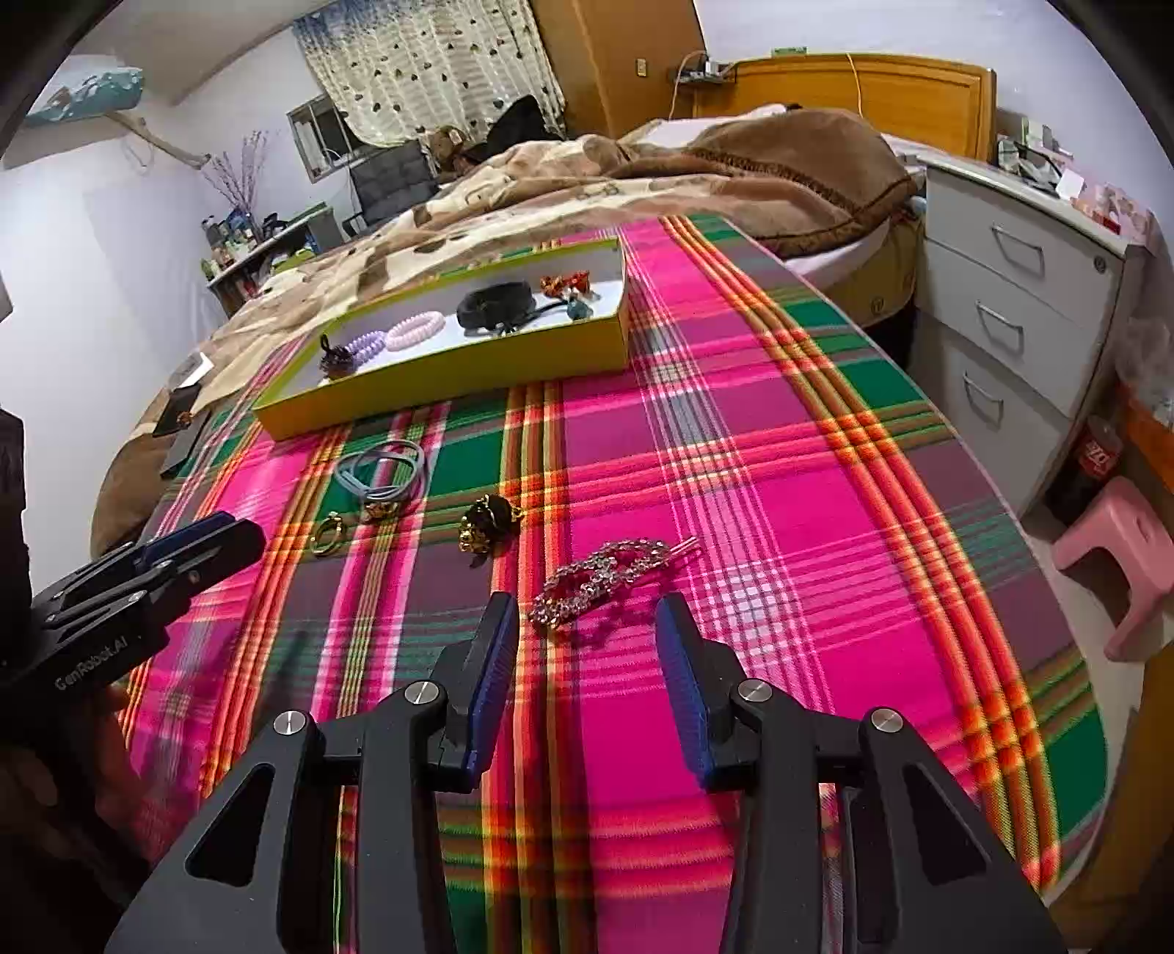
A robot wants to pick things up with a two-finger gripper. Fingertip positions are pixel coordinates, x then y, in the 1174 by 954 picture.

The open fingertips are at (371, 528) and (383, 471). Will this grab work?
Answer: Yes

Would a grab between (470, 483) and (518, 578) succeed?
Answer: Yes

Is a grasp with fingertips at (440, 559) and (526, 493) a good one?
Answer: Yes

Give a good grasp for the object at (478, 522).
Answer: [[473, 479], [512, 585]]

